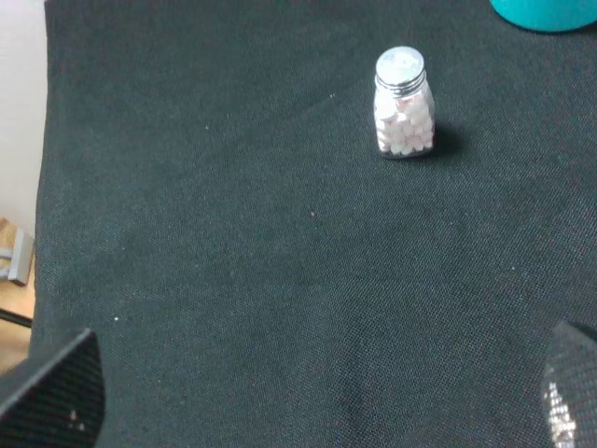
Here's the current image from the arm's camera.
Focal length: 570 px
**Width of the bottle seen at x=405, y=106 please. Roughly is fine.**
42mm

